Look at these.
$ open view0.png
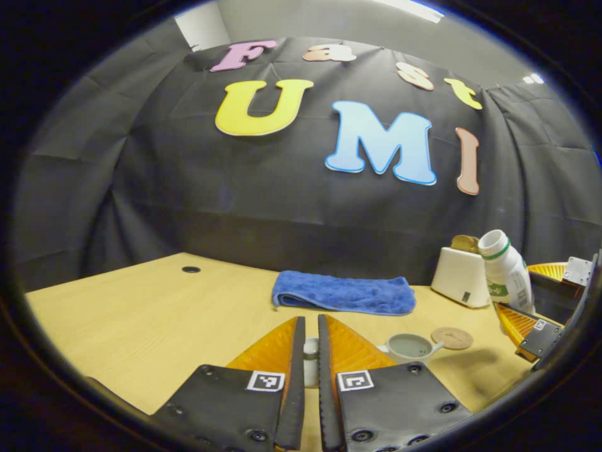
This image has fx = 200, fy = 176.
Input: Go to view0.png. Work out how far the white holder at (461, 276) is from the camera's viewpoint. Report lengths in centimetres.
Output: 42.4
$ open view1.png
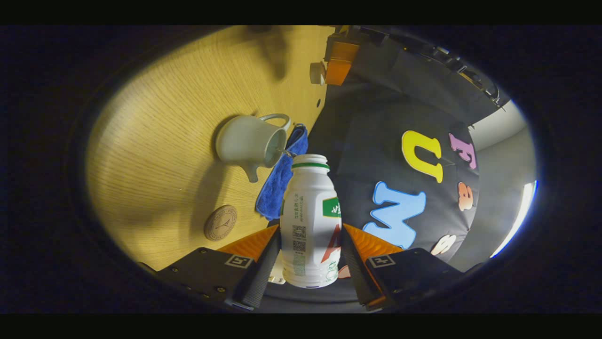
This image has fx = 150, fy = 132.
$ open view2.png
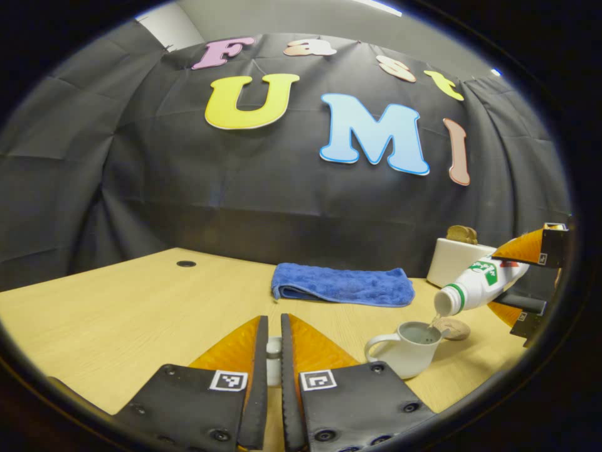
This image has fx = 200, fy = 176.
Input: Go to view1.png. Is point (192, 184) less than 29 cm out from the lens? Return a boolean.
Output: true
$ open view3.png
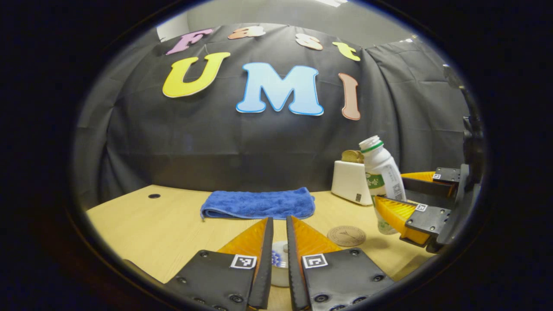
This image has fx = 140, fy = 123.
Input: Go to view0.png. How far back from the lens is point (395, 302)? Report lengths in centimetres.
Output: 40.3
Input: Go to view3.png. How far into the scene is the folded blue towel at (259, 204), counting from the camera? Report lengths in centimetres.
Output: 39.8
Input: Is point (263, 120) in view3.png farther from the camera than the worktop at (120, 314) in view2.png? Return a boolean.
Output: true
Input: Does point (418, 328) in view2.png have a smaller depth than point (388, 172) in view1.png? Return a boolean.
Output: true
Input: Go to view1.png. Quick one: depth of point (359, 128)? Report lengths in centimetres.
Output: 71.8
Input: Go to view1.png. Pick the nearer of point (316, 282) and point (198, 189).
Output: point (316, 282)
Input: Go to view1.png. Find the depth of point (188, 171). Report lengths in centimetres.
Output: 11.9
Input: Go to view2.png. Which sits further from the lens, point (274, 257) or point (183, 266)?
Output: point (274, 257)
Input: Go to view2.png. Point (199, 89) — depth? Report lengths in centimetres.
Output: 54.9
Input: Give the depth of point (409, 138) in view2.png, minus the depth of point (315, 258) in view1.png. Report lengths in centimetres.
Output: 46.2
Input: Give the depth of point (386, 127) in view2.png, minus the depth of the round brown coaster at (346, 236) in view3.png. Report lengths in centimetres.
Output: 35.9
